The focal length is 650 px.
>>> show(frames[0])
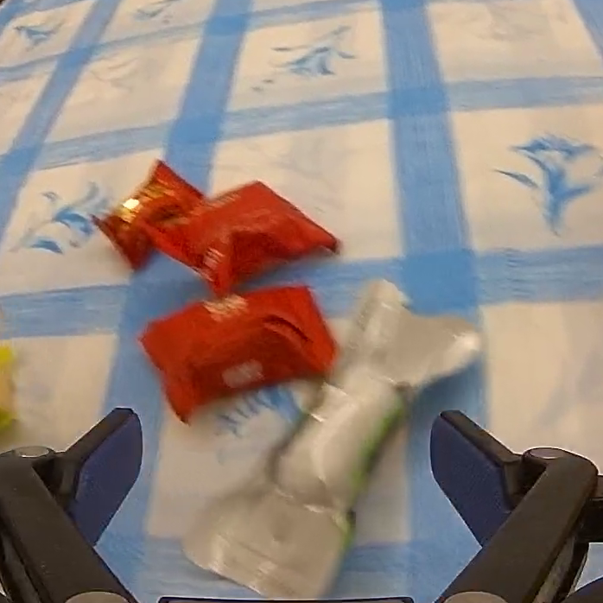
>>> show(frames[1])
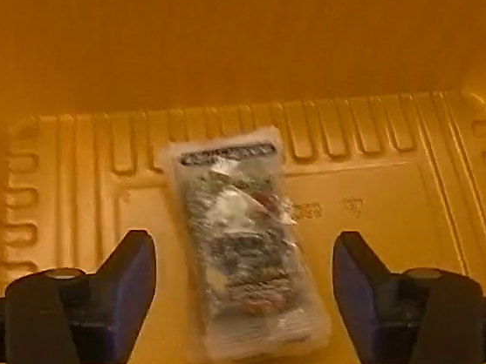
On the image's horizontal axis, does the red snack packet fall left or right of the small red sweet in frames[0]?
Right.
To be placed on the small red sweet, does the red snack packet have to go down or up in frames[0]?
Up.
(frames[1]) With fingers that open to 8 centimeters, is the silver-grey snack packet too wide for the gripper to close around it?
No.
